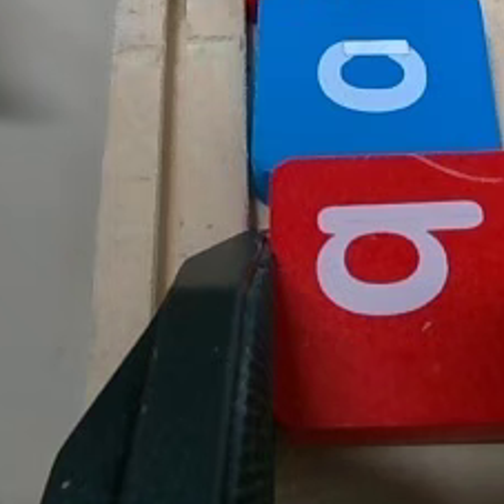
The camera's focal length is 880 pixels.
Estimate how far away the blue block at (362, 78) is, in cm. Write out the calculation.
True size ≈ 3.1 cm
Edge pixels: (253, 94), (488, 60)
Apparent size = √((488 − 253)² + (94 − 60)²) = 237 px
Depth = focal length × true size ÷ apparent size = 880 × 3.1 ÷ 237 = 11.5 cm
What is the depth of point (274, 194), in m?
0.10
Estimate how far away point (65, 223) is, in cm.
11.1
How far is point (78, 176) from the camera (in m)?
0.12
